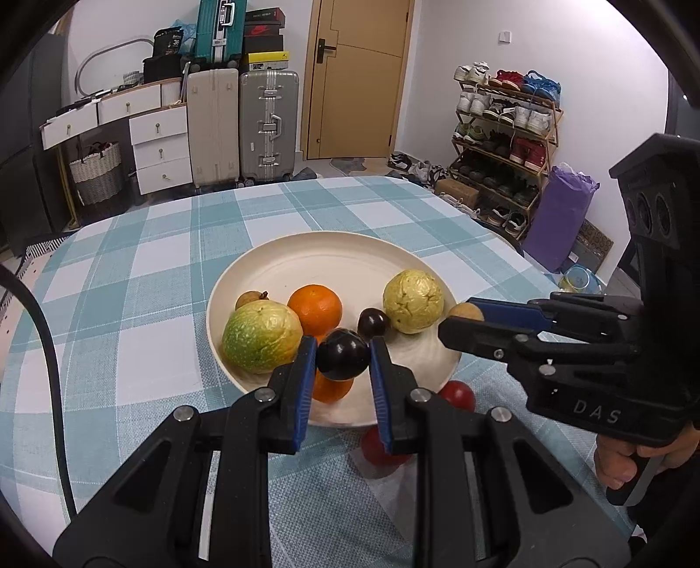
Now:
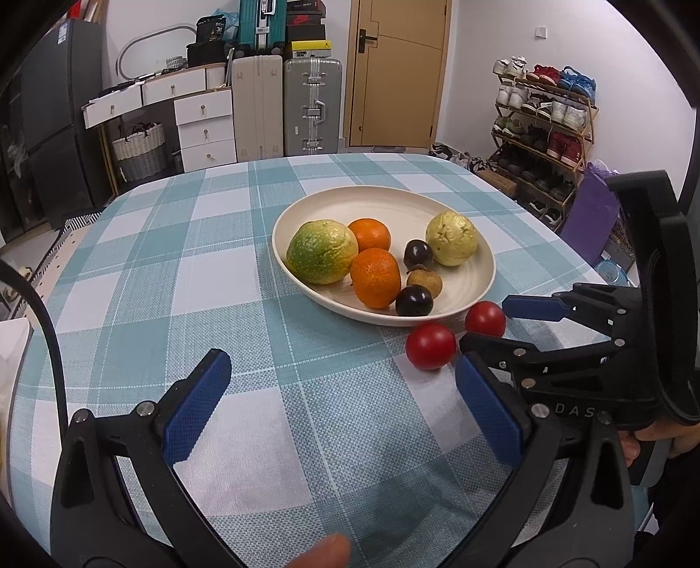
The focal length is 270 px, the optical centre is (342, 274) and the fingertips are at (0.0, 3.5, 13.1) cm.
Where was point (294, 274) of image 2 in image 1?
[229, 368]
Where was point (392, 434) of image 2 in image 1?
[353, 532]
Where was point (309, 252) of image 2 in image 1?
[244, 348]
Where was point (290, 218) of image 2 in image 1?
[227, 286]
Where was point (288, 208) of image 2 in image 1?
[228, 268]
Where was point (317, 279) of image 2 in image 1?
[257, 372]
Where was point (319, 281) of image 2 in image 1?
[260, 372]
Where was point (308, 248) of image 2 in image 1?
[242, 343]
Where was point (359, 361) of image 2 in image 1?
[313, 459]
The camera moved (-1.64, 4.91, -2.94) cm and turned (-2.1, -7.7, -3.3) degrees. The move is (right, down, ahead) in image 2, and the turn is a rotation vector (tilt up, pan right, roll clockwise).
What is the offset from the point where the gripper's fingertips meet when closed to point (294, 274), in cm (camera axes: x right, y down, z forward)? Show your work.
Same point in image 1: (229, 368)
Lens distortion: too large to triangulate
Estimated depth: about 19.7 cm
Right of the camera = (x - centre x) * depth / focal length = (294 - 342) * 19.7 / 270 = -3.5 cm
Down from the camera = (y - centre y) * depth / focal length = (274 - 274) * 19.7 / 270 = 0.0 cm
From the fingertips = (right, down, depth) - fingertips = (-3.5, 0.0, 19.7) - (0.0, 3.5, 13.1) = (-3.5, -3.5, 6.6) cm
Between the fingers? no
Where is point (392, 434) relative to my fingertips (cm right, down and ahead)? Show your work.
Same point in image 1: (353, 532)
Lens distortion: too large to triangulate
Estimated depth: about 12.8 cm
Right of the camera: about 2.7 cm
Down from the camera: about 8.9 cm
From the fingertips = (right, down, depth) - fingertips = (2.7, 8.9, 12.8) - (0.0, 3.5, 13.1) = (2.7, 5.4, -0.3) cm
Between the fingers? no
